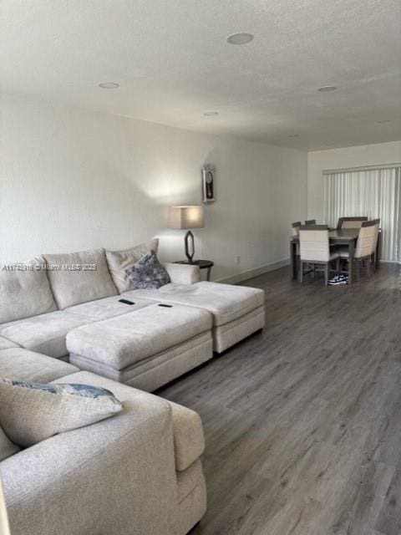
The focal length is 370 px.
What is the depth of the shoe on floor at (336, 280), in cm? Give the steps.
Opposite edges: (327, 281), (348, 278)
Physical span: about 34.6 cm
Span in the image = sqrt((348 - 327)^2 + (281 - 278)^2) = 21 px
Distance from the camera = focal length * physical span / span in the image = 370 * 34.6 / 21 = 609.6 cm
